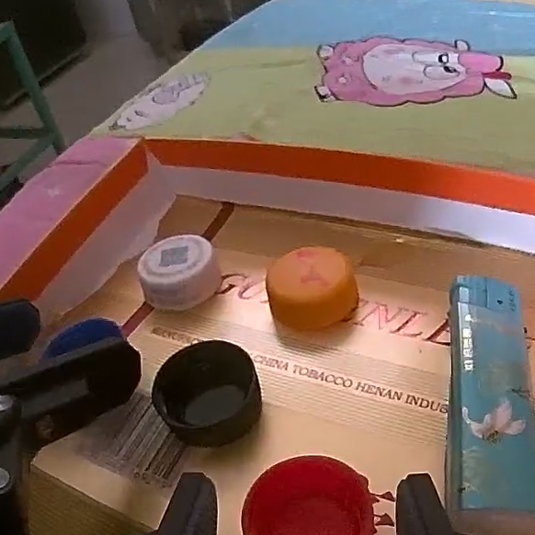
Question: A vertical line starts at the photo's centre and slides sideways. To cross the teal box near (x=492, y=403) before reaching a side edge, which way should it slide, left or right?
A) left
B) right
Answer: B

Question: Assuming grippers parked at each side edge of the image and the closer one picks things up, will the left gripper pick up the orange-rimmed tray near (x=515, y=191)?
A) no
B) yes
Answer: A

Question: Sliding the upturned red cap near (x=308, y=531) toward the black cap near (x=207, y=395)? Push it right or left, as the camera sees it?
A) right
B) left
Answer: B

